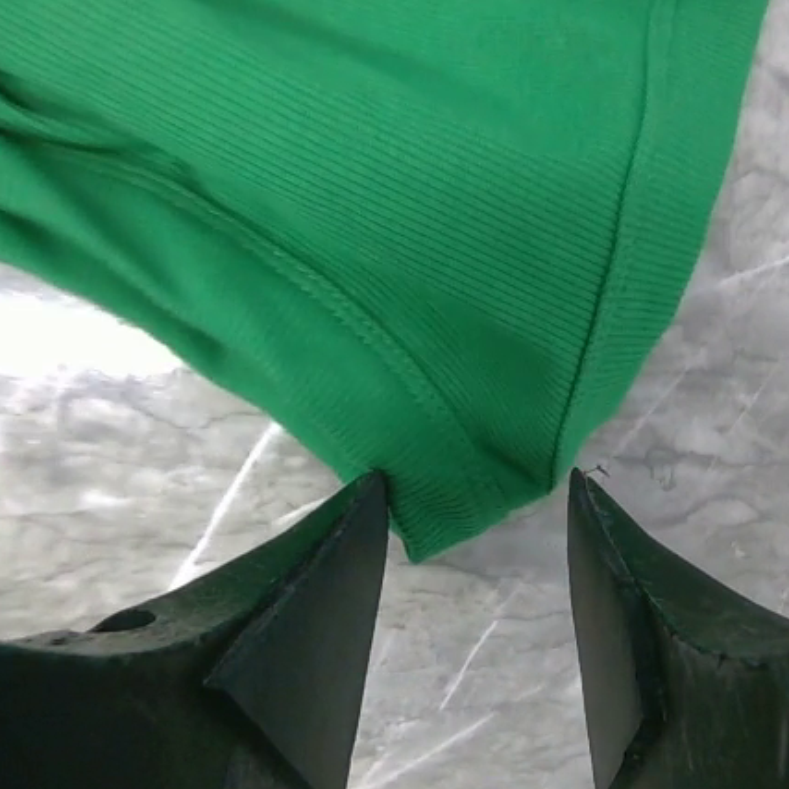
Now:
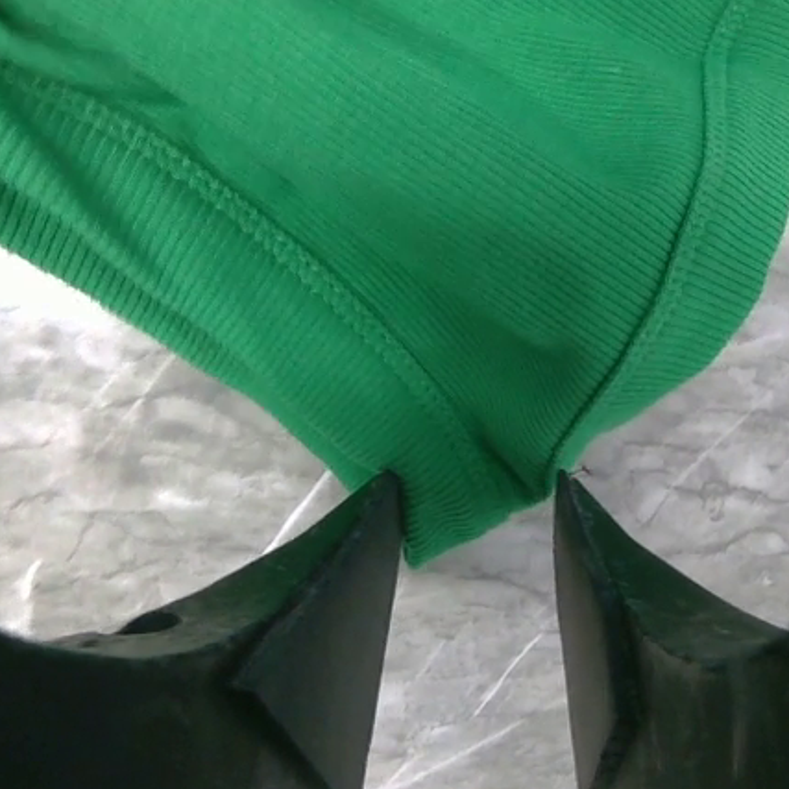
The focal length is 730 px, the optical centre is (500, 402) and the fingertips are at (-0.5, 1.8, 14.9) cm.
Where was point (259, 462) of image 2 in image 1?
[179, 457]
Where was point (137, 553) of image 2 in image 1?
[74, 554]
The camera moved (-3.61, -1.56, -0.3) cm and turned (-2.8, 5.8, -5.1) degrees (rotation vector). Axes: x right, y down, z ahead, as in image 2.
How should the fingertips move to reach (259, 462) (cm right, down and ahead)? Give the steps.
In image 1: (179, 457)
Lens distortion: small
With the camera's turn undone = (179, 457) rotated by (2.8, -5.8, 5.1) degrees = (85, 390)
Parallax in x = 85 − 259 = -174 px
Pixels from centre = 85 − 500 = -415 px
Depth = (focal length × move right − pixels from centre × move ahead) / parallax = (730 × (-3.61) − (-415) × (-0.3)) / (-174) = (-2635.3 − 124.5) / (-174) = -2759.8 / (-174) = 15.9 cm
Right of the camera = (x − centre x) × depth / focal length = (259 − 500) × 15.9 / 730 = -5.2 cm
Down from the camera = (y − centre y) × depth / focal length = (462 − 402) × 15.9 / 730 = 1.3 cm
From the fingertips = (right, down, depth) − fingertips = (-5.2, 1.3, 15.9) − (-0.5, 1.8, 14.9) = (-4.7, -0.5, 1.0) cm
Would closing now pinch that exact spot? maybe
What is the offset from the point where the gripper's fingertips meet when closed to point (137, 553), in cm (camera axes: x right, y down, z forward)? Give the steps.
In image 1: (74, 554)
Lens distortion: small
With the camera's turn undone = (74, 554) rotated by (2.8, -5.8, 5.1) degrees = (-39, 482)
Parallax in x = -39 − 137 = -176 px
Pixels from centre = -39 − 500 = -539 px
Depth = (focal length × move right − pixels from centre × move ahead) / parallax = (730 × (-3.61) − (-539) × (-0.3)) / (-176) = (-2635.3 − 161.7) / (-176) = -2797 / (-176) = 15.9 cm
Right of the camera = (x − centre x) × depth / focal length = (137 − 500) × 15.9 / 730 = -7.9 cm
Down from the camera = (y − centre y) × depth / focal length = (553 − 402) × 15.9 / 730 = 3.3 cm
From the fingertips = (right, down, depth) − fingertips = (-7.9, 3.3, 15.9) − (-0.5, 1.8, 14.9) = (-7.4, 1.5, 1.0) cm
Would closing now pinch that exact spot? no
